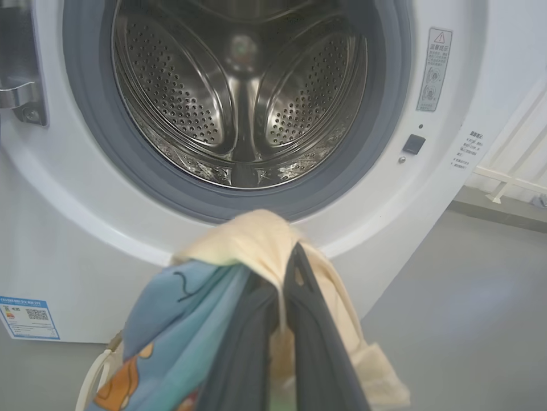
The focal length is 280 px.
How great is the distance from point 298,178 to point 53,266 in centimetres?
31.7

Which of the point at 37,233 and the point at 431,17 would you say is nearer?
the point at 431,17

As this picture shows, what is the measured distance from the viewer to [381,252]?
40.3cm

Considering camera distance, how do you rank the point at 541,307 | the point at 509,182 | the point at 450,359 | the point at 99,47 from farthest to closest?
the point at 509,182, the point at 541,307, the point at 450,359, the point at 99,47

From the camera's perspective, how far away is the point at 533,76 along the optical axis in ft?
0.891

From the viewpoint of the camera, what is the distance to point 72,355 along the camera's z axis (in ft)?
1.448

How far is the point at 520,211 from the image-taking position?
1284 millimetres

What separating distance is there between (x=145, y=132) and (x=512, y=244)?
1535mm

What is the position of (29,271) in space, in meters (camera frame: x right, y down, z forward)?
(-0.290, 0.078, 0.340)

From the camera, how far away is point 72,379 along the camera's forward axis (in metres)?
0.415

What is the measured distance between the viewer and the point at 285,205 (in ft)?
1.179

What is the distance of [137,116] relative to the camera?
313 millimetres

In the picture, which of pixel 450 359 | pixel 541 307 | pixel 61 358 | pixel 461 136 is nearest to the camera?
pixel 461 136

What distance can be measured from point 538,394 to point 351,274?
631 mm

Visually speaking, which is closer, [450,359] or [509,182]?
[450,359]

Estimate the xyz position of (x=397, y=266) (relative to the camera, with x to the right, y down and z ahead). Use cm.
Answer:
(19.1, 9.6, 42.9)

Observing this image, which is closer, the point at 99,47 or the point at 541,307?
the point at 99,47

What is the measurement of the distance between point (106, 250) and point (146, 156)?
122 millimetres

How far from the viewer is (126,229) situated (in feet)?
1.116

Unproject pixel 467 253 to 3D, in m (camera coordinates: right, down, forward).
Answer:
(0.741, 0.186, 1.041)

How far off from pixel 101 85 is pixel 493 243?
57.13 inches

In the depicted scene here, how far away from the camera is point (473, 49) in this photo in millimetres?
257

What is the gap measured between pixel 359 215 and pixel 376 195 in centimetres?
3.6
